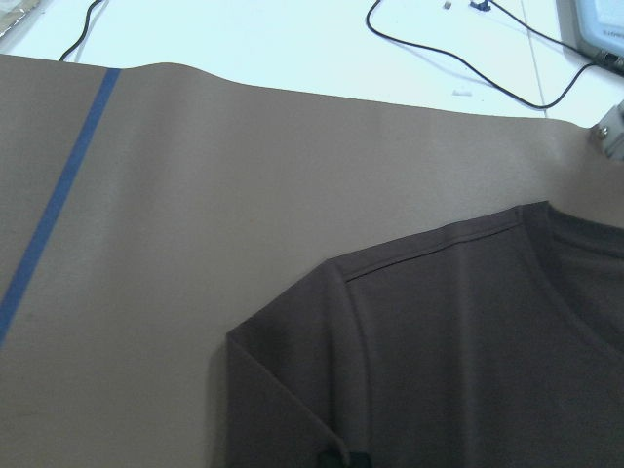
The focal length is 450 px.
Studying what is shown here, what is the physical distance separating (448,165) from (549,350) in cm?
13.7

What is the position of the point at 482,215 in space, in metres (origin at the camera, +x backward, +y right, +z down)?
(-0.305, 0.114, -0.014)

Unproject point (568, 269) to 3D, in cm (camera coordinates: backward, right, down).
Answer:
(-29.0, 16.4, 2.1)

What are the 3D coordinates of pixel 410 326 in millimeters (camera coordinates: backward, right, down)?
(-264, 57, 52)

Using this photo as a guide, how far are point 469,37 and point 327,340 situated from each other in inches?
18.28

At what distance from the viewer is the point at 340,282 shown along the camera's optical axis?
273mm

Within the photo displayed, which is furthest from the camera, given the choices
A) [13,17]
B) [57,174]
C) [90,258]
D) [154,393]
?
[13,17]

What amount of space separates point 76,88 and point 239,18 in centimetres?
27.0

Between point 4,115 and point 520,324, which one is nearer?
point 520,324

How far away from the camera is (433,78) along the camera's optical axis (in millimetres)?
515

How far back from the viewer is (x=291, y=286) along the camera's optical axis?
0.270 meters

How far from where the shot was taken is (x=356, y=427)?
9.27 inches

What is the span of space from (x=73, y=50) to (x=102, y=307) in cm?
36.4

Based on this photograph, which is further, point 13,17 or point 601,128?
point 13,17

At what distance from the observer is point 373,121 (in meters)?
0.336

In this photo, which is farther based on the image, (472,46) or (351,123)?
(472,46)

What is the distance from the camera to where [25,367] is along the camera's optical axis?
0.772 feet

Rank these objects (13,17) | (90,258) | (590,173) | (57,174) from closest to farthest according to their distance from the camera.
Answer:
(90,258) → (57,174) → (590,173) → (13,17)

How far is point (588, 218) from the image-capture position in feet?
1.018

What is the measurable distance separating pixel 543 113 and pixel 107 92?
44.2 cm

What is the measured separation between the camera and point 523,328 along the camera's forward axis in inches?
10.61

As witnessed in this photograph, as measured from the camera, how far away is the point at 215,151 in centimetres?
31.1

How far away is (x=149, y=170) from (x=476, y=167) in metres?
0.226
